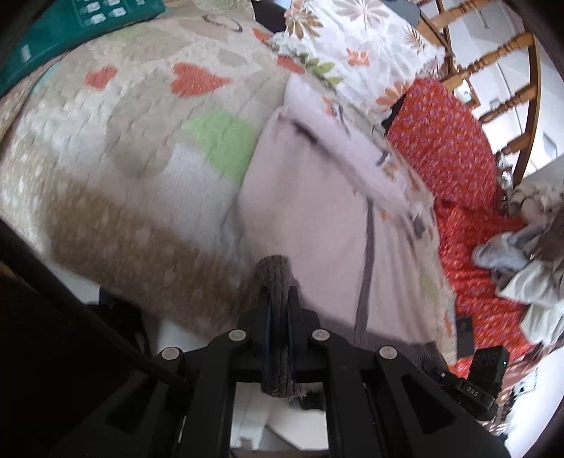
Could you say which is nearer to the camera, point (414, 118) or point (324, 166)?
point (324, 166)

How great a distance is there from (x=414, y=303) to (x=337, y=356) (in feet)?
1.397

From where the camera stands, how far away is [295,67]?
40.8cm

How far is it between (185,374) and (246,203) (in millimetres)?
168

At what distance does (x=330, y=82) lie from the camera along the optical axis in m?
0.464

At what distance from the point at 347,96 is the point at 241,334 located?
2.066 feet

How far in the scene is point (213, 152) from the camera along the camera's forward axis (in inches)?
7.69

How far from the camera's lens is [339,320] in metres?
0.240

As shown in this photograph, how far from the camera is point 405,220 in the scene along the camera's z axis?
0.465 m

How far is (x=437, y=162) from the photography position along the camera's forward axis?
2.180 ft

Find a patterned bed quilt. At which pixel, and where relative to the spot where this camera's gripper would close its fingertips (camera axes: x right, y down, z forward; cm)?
(116,148), offset (-13.7, -10.8, 0.3)

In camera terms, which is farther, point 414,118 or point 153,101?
point 414,118

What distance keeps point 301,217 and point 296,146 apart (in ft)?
0.376

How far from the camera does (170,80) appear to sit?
18.6cm

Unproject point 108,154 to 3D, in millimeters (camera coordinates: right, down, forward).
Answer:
(-141, -67, 128)

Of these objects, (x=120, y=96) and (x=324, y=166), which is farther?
(x=324, y=166)

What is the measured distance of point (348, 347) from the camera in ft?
0.226

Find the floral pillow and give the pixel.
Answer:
(353, 39)

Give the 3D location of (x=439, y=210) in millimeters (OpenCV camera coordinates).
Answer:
(690, -106, 740)

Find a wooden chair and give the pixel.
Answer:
[491,59]
